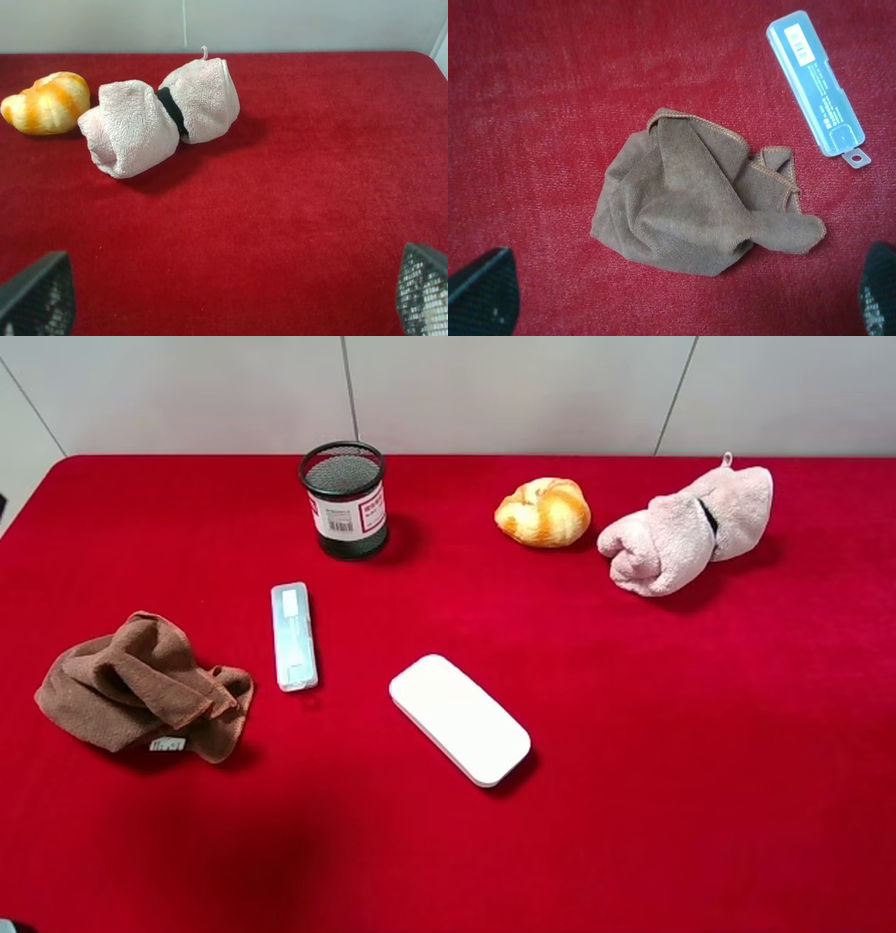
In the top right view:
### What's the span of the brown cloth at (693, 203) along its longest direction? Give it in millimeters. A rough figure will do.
181 mm

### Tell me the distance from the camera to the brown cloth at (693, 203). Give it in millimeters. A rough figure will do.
294 mm

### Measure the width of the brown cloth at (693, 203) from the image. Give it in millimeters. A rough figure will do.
114 mm

